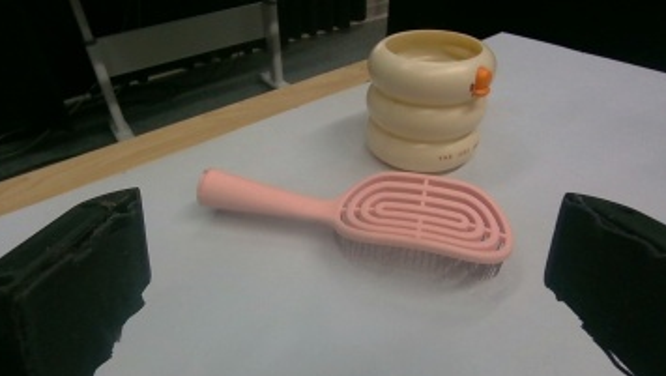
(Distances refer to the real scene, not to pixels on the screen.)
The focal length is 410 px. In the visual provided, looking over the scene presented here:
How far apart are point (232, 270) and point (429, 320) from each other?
0.435ft

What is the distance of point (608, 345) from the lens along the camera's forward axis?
7.9 centimetres

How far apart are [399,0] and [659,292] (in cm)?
148.6

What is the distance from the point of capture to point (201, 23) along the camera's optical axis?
5.362 feet

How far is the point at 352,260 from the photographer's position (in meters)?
0.285

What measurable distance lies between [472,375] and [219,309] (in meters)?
0.151

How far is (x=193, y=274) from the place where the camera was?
0.274 metres

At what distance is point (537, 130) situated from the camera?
16.69 inches

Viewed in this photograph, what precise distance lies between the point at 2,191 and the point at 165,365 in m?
0.289

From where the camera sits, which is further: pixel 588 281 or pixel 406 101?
pixel 406 101

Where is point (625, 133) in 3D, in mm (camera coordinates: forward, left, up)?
(415, -287, 53)

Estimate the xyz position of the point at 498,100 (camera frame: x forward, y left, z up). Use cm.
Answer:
(47.7, -18.9, 10.1)

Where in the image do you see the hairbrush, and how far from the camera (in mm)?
(380, 216), 276 mm

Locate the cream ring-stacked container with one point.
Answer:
(429,100)

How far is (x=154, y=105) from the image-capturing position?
1.841 meters

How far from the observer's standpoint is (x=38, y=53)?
4.387ft

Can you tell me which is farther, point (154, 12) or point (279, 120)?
point (154, 12)

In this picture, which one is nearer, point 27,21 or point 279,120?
point 279,120

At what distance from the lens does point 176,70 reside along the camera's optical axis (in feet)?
6.881
